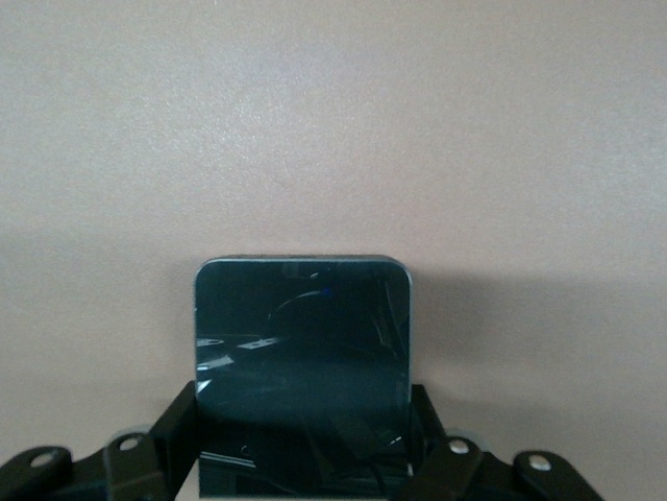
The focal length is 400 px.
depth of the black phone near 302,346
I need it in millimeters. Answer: 134 millimeters
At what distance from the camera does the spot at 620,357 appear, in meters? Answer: 0.157 meters
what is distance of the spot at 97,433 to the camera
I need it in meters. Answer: 0.162 meters
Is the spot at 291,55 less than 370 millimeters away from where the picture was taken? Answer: yes
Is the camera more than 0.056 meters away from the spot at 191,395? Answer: yes
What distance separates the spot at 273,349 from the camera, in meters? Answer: 0.134 meters
